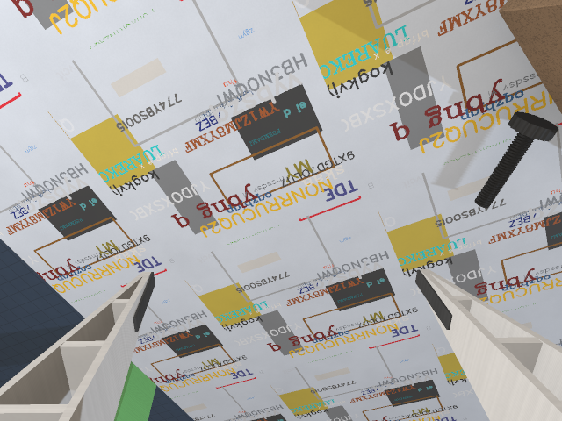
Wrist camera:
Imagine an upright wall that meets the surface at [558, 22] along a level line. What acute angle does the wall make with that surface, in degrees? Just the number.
20
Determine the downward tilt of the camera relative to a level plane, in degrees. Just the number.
55
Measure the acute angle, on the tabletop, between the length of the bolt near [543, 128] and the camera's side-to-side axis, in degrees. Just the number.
75
